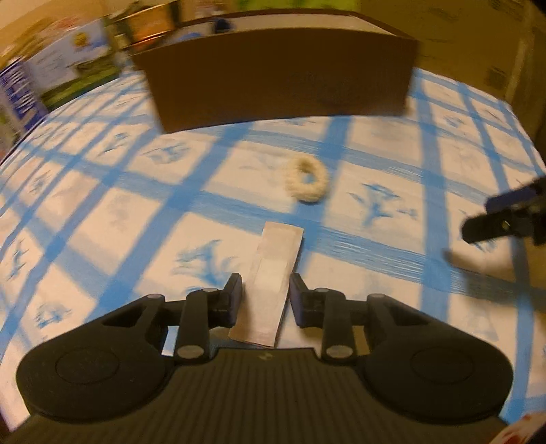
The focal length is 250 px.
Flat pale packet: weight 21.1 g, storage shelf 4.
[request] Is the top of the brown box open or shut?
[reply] The top of the brown box is open.
[request] Which one's nearer, the flat pale packet at x=270, y=278 or pixel x=388, y=127?
[reply] The flat pale packet at x=270, y=278
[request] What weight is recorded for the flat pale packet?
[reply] The flat pale packet's recorded weight is 21.1 g.
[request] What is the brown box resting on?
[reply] The blue and white checked cloth.
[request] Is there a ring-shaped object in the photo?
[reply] Yes, there is.
